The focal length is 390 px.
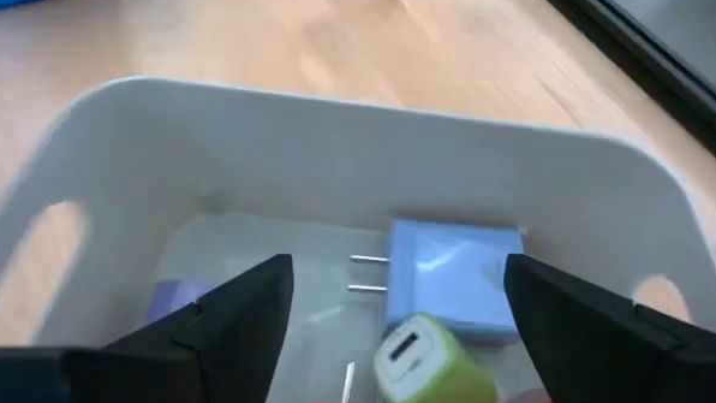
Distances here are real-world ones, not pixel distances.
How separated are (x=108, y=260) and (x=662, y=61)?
33.7 centimetres

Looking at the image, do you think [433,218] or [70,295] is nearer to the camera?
[70,295]

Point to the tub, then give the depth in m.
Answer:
(336,154), 0.152 m

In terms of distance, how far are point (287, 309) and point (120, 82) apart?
0.299 feet

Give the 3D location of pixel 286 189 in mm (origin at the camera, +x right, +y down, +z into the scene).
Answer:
(-32, -5, 175)

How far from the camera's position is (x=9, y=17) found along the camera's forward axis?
0.259m

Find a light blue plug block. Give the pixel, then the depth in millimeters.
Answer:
[454,279], 156 millimeters

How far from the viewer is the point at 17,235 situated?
0.106 meters

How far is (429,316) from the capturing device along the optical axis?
0.457 feet

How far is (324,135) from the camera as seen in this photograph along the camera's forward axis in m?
0.143

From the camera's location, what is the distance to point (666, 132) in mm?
245

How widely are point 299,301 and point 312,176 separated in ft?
0.188

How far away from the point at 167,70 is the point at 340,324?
190 mm

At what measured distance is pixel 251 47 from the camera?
25.9 centimetres

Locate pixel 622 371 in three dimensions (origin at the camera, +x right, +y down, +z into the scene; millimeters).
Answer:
(44, 28, 64)

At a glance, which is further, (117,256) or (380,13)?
(380,13)

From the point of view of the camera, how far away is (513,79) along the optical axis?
259mm

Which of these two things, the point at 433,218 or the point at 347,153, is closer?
the point at 347,153

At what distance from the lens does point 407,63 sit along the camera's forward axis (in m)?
0.261
